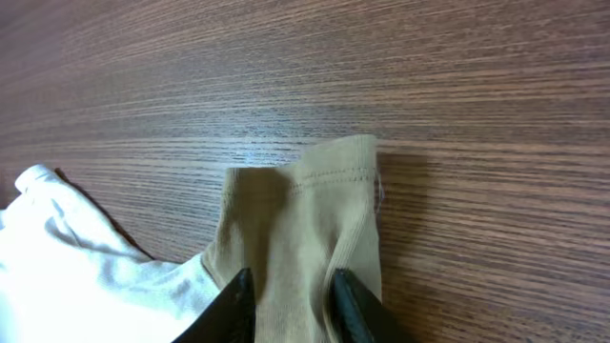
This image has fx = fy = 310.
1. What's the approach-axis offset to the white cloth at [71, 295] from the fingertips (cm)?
Still 5.6 cm.
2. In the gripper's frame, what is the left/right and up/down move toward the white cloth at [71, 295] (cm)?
13.1 cm left and 6.6 cm down in the end effector's frame.
